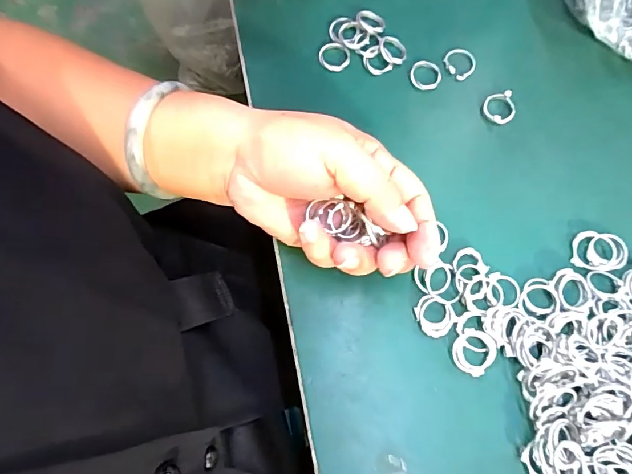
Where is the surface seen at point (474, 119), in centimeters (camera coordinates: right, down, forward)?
(10.6, -7.9, 29.6)

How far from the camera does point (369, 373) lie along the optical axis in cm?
24.8

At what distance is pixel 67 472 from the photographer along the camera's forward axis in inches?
5.36

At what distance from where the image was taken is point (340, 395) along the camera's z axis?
24.4 cm

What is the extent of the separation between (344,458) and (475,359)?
3.58 inches

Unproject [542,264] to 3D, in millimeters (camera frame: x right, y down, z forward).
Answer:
(136, 17, 266)

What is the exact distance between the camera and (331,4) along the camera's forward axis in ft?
1.037

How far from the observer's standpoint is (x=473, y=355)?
25.0 centimetres

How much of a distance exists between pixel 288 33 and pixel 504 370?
0.259 m

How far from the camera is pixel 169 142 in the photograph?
23.8cm

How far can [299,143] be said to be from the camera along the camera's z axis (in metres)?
0.205

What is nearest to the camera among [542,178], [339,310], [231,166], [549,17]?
[231,166]

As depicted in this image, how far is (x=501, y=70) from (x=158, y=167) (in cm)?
23.6

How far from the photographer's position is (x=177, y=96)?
0.812ft

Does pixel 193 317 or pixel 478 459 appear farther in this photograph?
pixel 193 317

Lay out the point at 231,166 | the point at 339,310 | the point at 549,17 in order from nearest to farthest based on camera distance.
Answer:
the point at 231,166, the point at 339,310, the point at 549,17

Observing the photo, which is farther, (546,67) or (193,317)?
(546,67)

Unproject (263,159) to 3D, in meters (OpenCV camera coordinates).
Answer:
(-0.025, -0.038, 0.215)

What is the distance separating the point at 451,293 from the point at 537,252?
6.0 centimetres

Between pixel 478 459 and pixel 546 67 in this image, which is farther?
pixel 546 67

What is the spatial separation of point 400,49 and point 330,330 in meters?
0.196

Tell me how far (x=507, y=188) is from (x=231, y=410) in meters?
0.221

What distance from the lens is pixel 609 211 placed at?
28.1 centimetres
